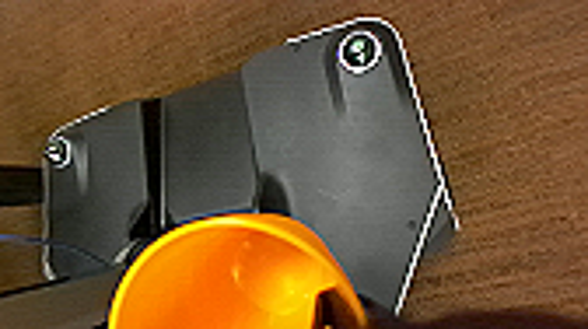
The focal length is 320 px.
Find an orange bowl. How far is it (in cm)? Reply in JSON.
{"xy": [236, 274], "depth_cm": 17.0}
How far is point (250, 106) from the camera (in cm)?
46.9
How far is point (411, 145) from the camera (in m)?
0.39
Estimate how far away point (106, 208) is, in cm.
52.7
